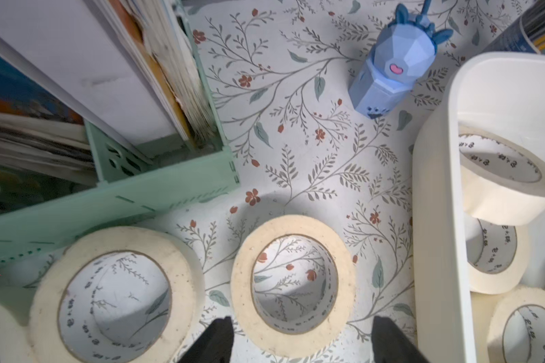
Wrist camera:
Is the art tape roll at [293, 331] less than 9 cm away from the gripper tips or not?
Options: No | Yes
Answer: No
